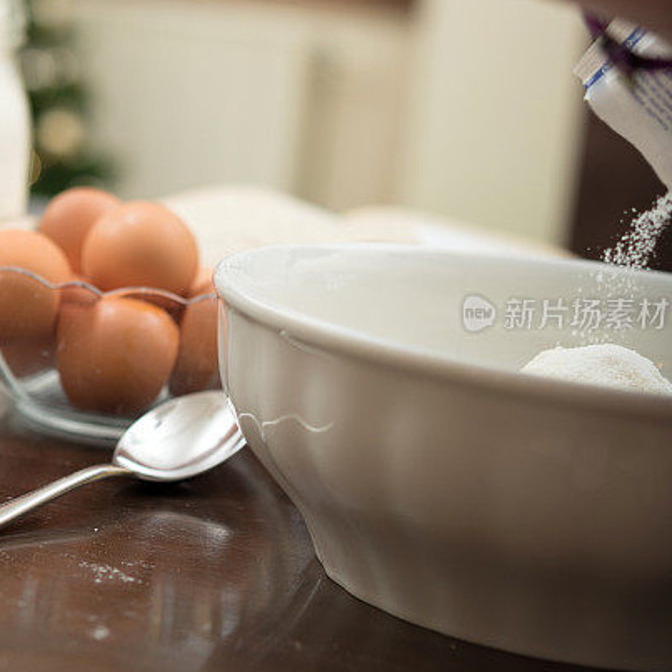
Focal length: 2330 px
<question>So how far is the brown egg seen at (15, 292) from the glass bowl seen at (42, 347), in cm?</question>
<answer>2.8</answer>
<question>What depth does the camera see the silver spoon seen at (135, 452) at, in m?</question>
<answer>1.020</answer>
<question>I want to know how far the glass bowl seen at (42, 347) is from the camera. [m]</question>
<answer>1.078</answer>
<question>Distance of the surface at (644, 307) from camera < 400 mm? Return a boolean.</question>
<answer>False</answer>
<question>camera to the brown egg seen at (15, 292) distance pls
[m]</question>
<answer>1.074</answer>
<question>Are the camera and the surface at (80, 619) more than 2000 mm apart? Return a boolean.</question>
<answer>False</answer>
